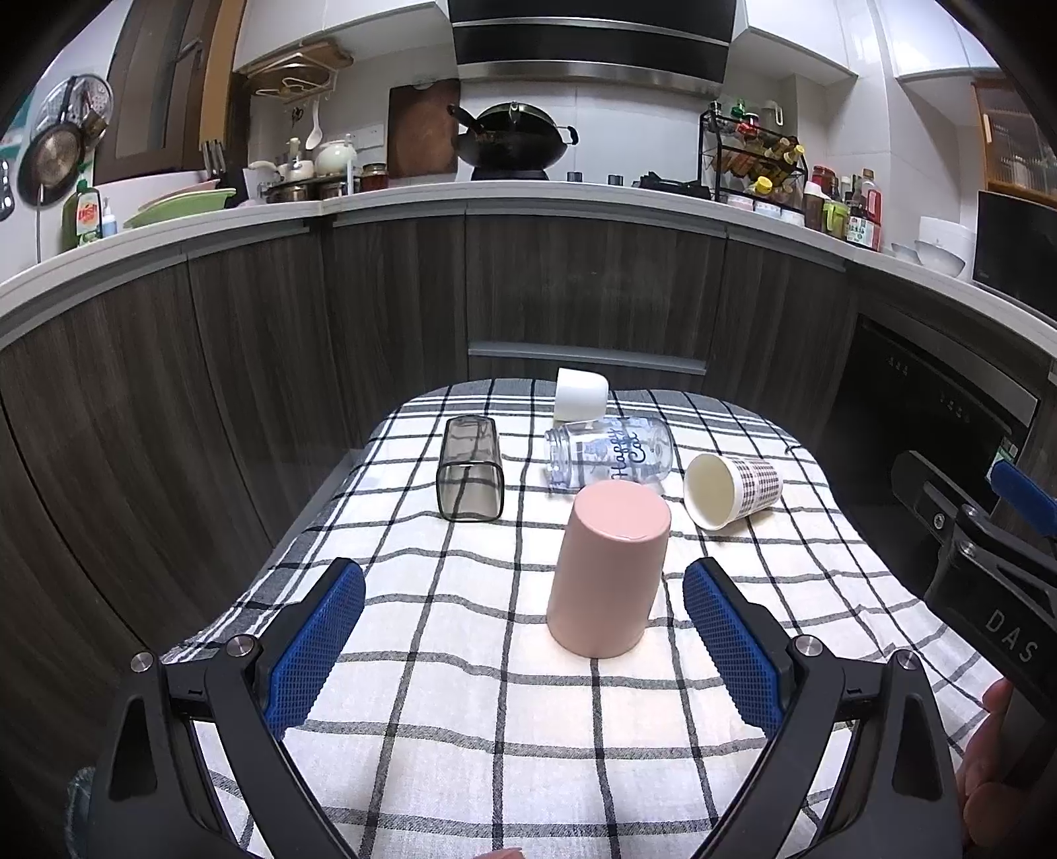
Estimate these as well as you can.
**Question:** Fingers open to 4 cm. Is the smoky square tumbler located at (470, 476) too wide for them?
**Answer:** Yes.

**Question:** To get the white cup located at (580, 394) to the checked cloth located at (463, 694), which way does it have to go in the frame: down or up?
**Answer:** Down.

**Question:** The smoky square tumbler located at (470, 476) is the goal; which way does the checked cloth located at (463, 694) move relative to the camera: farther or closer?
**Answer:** Farther.

